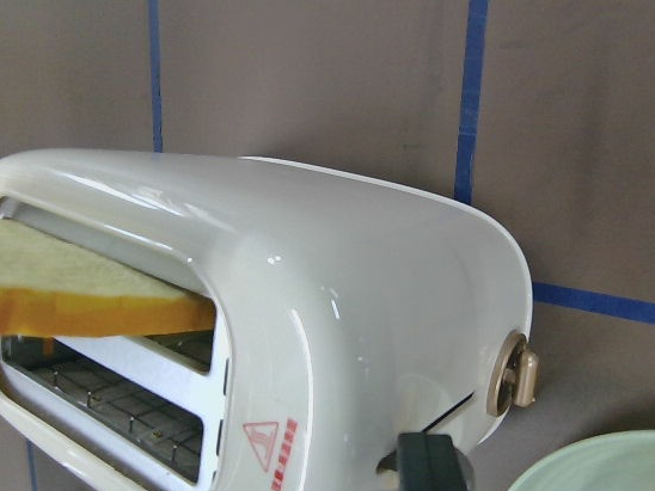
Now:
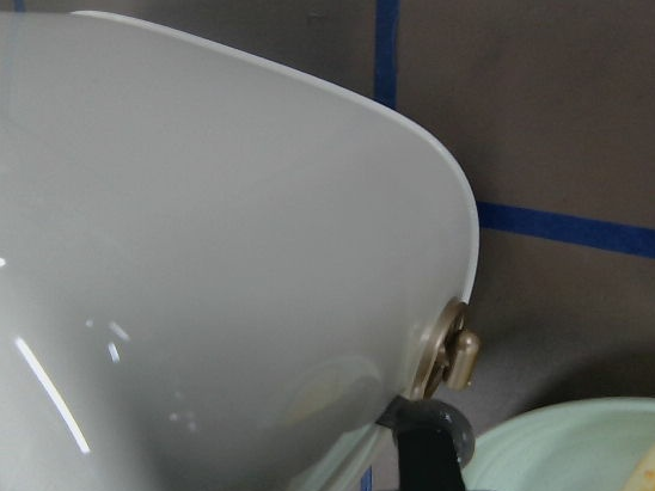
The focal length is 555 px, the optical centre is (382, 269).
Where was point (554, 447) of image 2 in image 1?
[595, 474]
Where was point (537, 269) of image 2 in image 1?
[580, 333]
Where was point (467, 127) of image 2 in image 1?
[526, 228]
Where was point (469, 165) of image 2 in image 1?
[527, 255]
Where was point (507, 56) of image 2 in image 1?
[557, 180]
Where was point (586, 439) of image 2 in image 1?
[620, 466]
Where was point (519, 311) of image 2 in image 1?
[566, 365]
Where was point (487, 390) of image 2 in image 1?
[539, 429]
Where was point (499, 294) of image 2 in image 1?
[549, 352]
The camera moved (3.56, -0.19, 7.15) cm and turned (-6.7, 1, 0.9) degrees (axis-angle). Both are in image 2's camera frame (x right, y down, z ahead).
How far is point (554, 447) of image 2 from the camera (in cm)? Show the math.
In image 1: (595, 474)
Lens distortion: small
With the camera's turn undone = (595, 474) rotated by (6.7, -1, -0.9) degrees = (579, 399)
Parallax in y = 399 - 447 = -48 px
Pixels from centre = 399 - 269 = 130 px
Depth = (focal length × move down - pixels from centre × move ahead) / parallax = (555 × (-0.19) - 130 × 7.15) / (-48) = (-105.45 - 929.5) / (-48) = -1034.95 / (-48) = 21.6 cm
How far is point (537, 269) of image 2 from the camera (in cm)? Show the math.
In image 1: (580, 333)
Lens distortion: small
With the camera's turn undone = (580, 333) rotated by (6.7, -1, -0.9) degrees = (568, 265)
Parallax in x = 568 - 537 = 31 px
Pixels from centre = 568 - 382 = 186 px
Depth = (focal length × move right - pixels from centre × move ahead) / parallax = (555 × 3.56 - 186 × 7.15) / 31 = (1975.8 - 1329.9) / 31 = 645.9 / 31 = 20.8 cm
